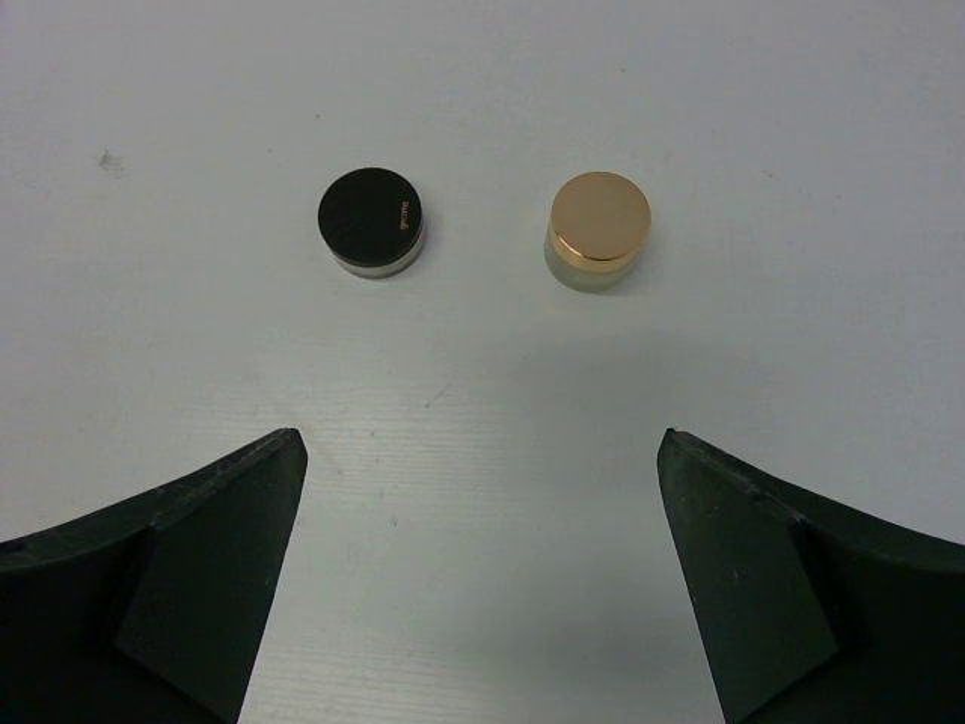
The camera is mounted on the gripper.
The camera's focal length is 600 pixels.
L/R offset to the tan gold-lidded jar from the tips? 6.4 cm right, approximately.
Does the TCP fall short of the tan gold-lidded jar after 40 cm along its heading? Nope
